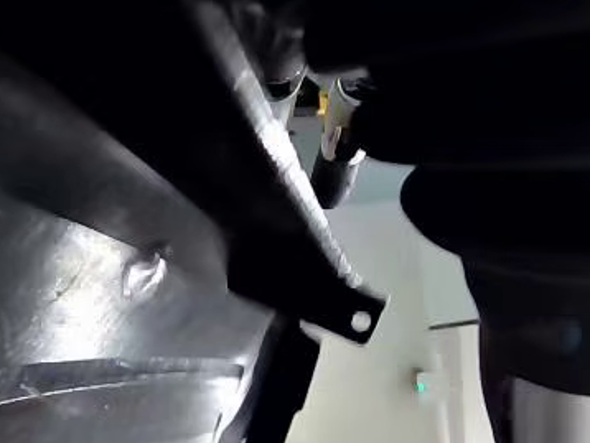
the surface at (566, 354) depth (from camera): 3 in
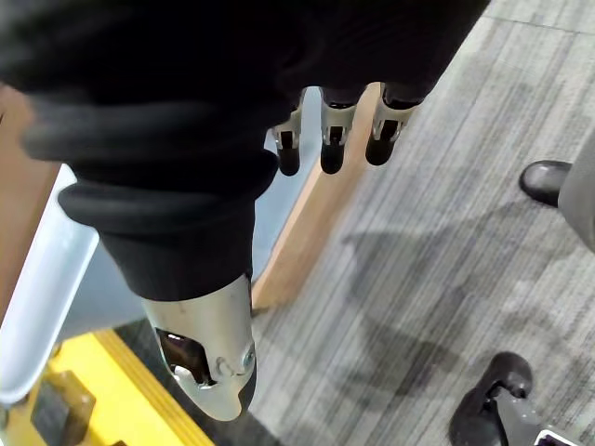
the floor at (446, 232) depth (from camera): 20 in
